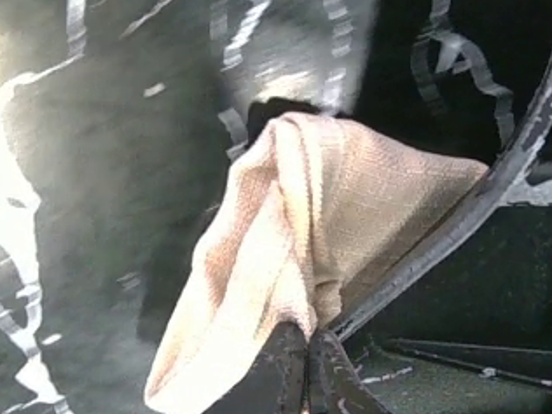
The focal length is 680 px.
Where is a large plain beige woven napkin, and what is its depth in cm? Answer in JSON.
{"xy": [327, 201], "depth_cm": 15.7}
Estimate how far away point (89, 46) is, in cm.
15.8
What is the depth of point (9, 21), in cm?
15.3
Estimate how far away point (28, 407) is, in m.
0.184
